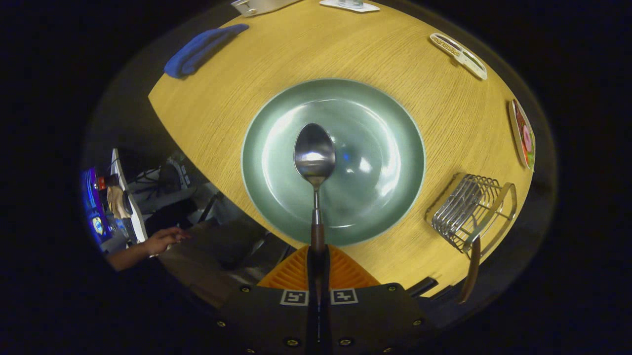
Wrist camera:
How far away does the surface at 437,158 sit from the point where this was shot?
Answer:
17.8cm
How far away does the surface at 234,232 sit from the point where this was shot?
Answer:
40.6cm
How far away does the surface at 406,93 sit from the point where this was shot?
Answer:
16.4cm
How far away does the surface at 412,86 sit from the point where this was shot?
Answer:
15.9cm
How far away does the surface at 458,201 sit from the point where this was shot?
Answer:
15.4cm
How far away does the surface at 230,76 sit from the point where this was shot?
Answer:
17.3cm
